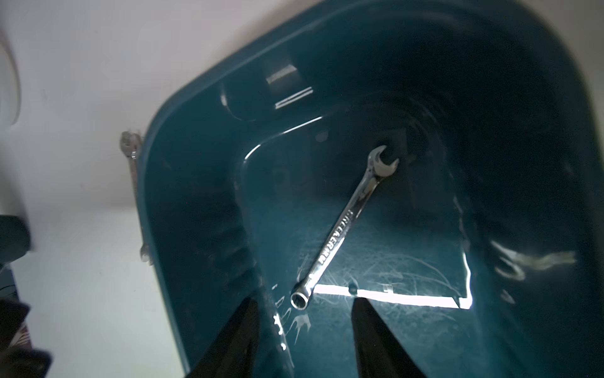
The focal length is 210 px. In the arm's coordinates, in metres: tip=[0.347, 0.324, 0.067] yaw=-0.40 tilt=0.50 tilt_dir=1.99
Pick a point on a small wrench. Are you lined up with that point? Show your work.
Small wrench: pixel (131, 140)
Going straight down, the gripper lands at: (332, 257)
Error right in the image ≈ -0.200 m
Error up in the image ≈ 0.076 m
Image right, in the arm's axes = (cos(yaw), sin(yaw)) = (cos(-0.40), sin(-0.40)) = (0.921, -0.389)
Image up, in the arm's axes = (-sin(yaw), cos(yaw)) = (0.389, 0.921)
Move = error right · image right + error up · image up = -0.200 · (0.921, -0.389) + 0.076 · (0.389, 0.921) = (-0.155, 0.148) m
New position = tip + move = (0.347, 0.324) + (-0.155, 0.148) = (0.192, 0.472) m
Distance to move = √((-0.155)² + 0.148²) = 0.214 m
Lined up (within 0.02 m)? 0.214 ≥ 0.02, so no
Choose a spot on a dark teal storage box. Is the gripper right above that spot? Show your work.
Dark teal storage box: pixel (223, 229)
Going straight down, the gripper lands at: (332, 257)
Error right in the image ≈ -0.072 m
Error up in the image ≈ 0.016 m
Image right, in the arm's axes = (cos(yaw), sin(yaw)) = (cos(-0.40), sin(-0.40)) = (0.921, -0.389)
Image up, in the arm's axes = (-sin(yaw), cos(yaw)) = (0.389, 0.921)
Move = error right · image right + error up · image up = -0.072 · (0.921, -0.389) + 0.016 · (0.389, 0.921) = (-0.060, 0.043) m
New position = tip + move = (0.347, 0.324) + (-0.060, 0.043) = (0.287, 0.367) m
Distance to move = √((-0.060)² + 0.043²) = 0.074 m
Lined up (within 0.02 m)? 0.074 ≥ 0.02, so no
